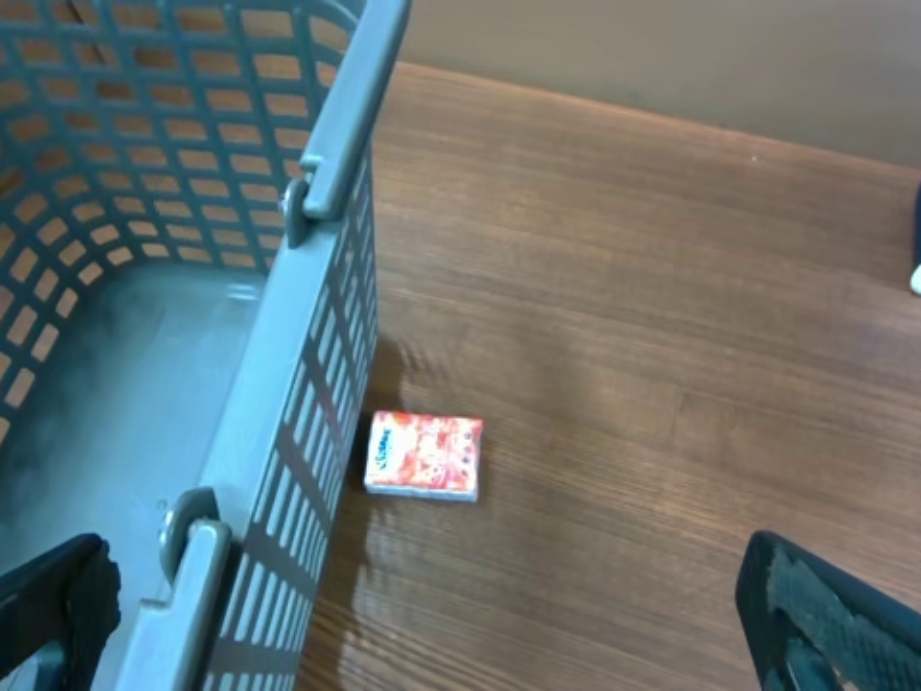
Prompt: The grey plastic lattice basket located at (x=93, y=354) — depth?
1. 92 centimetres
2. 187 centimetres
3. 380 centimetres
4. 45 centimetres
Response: 4

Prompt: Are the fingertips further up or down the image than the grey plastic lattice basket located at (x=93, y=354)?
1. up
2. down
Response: 2

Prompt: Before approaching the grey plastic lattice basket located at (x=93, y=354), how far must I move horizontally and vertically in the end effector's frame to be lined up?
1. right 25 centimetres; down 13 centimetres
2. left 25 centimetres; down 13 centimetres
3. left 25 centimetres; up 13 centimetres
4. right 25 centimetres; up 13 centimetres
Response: 2

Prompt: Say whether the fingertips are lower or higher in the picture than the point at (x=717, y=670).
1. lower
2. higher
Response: 2

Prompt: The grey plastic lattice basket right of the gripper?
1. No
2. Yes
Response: 1

